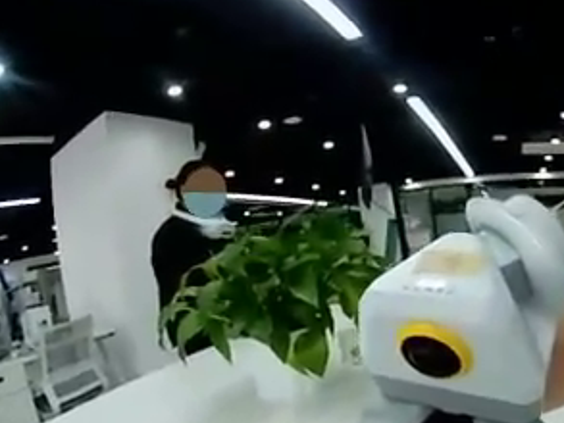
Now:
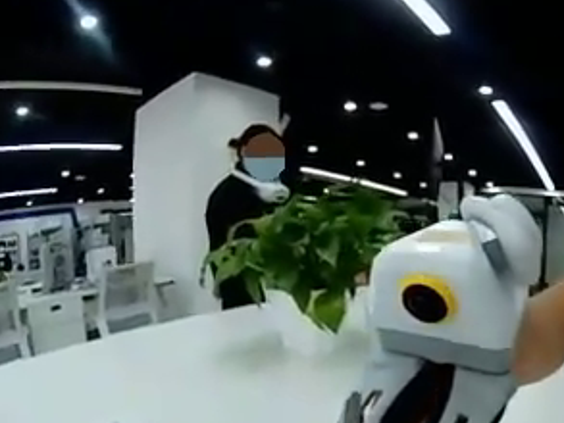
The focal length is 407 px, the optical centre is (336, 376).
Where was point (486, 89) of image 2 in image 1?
[400, 87]
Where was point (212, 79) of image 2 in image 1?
[124, 116]
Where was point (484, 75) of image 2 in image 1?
[397, 74]
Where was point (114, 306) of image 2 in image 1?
[57, 369]
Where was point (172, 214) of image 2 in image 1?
[101, 261]
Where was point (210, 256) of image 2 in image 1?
[165, 311]
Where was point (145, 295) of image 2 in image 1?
[86, 351]
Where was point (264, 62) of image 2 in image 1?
[175, 91]
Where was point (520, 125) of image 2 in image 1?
[436, 119]
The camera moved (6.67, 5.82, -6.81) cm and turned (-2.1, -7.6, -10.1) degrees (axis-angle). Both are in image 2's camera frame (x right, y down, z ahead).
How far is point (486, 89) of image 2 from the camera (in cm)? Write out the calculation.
Match in image 1: (400, 87)
Lens distortion: too large to triangulate
Depth ≈ 305.2 cm
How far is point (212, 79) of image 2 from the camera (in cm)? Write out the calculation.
Match in image 1: (124, 116)
Lens distortion: too large to triangulate
Depth ≈ 263.1 cm
